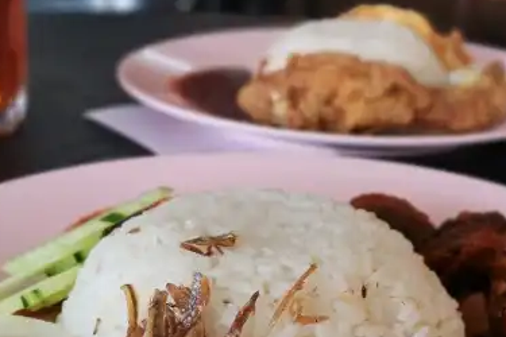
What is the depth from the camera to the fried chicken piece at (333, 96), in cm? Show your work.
Edge pixels: (242, 86), (431, 100)
Actual size across the line of sight ≈ 8.7 cm
Size in pixels = √((431 - 242)² + (100 - 86)²) = 190 px
Focal length ≈ 760 px
Depth = focal length × actual size / size in pixels = 760 × 8.7 / 190 = 34.8 cm
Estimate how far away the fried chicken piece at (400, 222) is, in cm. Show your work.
Edge pixels: (353, 197), (423, 246)
Actual size across the line of sight ≈ 2.9 cm
Size in pixels = √((423 - 353)² + (246 - 197)²) = 85 px
Depth = focal length × actual size / size in pixels = 760 × 2.9 / 85 = 25.9 cm
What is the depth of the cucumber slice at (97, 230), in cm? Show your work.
Edge pixels: (10, 275), (170, 188)
Actual size across the line of sight ≈ 5.6 cm
Size in pixels = √((170 - 10)² + (275 - 188)²) = 182 px
Depth = focal length × actual size / size in pixels = 760 × 5.6 / 182 = 23.4 cm
